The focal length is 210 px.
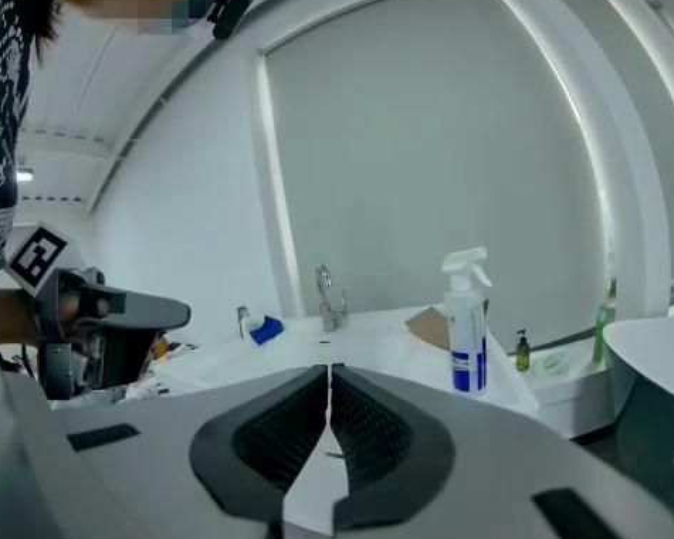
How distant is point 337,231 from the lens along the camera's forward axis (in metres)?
1.02

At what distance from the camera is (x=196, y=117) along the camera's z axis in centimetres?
110.3

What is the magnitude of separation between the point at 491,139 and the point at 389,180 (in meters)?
0.51

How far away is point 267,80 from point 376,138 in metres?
0.90

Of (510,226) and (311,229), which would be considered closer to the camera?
(510,226)

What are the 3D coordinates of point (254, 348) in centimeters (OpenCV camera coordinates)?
(-32.9, 32.0, 80.1)

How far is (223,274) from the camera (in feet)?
3.56

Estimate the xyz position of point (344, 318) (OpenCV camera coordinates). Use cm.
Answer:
(2.7, 18.6, 79.7)

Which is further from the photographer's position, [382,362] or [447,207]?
[447,207]

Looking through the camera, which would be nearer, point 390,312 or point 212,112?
point 390,312

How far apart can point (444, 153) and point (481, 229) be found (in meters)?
0.36

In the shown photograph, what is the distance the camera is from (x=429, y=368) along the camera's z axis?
0.45 meters

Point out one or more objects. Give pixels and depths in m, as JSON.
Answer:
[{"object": "spray bottle", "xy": [466, 329], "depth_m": 0.302}]

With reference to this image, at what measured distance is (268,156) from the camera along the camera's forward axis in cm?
104.7

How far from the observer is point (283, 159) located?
1.08m

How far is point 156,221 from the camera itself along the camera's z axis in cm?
135.5

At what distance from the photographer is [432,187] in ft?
2.79

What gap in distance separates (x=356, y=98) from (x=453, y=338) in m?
1.14
